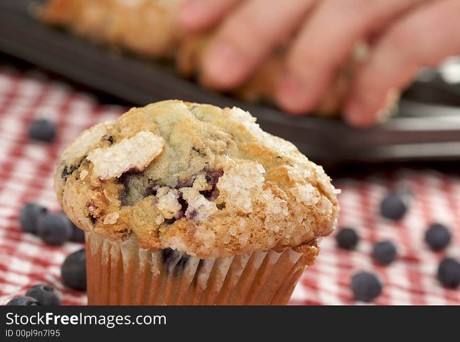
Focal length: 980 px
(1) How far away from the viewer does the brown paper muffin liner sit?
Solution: approx. 29.2 cm
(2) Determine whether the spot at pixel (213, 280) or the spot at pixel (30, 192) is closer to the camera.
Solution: the spot at pixel (213, 280)
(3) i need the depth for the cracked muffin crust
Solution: approx. 28.3 cm
